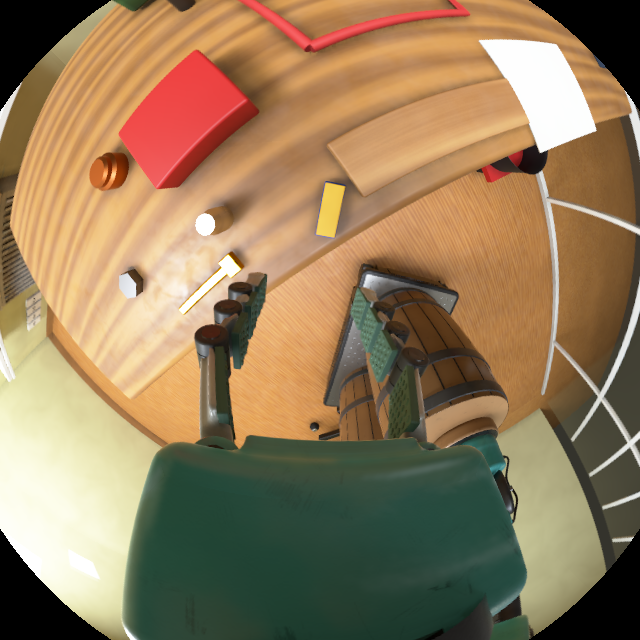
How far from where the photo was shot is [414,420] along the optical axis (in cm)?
6.9

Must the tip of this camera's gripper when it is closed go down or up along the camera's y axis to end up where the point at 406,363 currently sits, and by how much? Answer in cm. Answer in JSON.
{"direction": "down", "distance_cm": 2.9}

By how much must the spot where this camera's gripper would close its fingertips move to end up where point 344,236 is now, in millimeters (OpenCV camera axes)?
(33, -83, 95)

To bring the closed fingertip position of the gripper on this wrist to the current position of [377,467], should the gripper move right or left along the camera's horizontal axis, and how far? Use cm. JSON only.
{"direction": "right", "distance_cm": 1.7}

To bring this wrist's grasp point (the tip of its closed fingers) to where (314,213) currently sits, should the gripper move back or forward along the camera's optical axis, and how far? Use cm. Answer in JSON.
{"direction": "forward", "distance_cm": 8.1}

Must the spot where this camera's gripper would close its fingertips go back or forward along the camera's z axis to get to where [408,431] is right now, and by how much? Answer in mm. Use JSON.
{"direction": "back", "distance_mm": 78}

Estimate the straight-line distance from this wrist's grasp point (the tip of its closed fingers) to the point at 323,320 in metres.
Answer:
1.02

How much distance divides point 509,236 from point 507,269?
193 mm

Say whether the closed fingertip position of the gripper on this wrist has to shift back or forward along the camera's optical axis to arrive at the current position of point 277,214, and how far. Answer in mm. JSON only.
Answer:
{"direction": "forward", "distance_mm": 81}

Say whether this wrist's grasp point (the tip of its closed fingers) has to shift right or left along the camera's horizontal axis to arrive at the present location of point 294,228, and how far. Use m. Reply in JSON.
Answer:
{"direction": "left", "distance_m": 0.022}

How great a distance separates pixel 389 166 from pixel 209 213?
7.33 inches

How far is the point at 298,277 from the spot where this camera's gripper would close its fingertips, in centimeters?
92.3

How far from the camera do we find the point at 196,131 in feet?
0.47

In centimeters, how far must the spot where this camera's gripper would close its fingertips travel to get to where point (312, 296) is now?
95.5

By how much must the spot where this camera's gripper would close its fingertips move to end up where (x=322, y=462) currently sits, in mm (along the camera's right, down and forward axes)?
(6, 39, -109)

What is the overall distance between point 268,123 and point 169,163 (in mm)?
109

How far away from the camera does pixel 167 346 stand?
33.2 centimetres

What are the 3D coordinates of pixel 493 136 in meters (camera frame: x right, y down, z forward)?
(0.212, -0.225, 0.159)

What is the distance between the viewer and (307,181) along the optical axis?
21.1cm

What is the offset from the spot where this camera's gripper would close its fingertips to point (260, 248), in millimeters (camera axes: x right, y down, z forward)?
(-63, -73, 101)
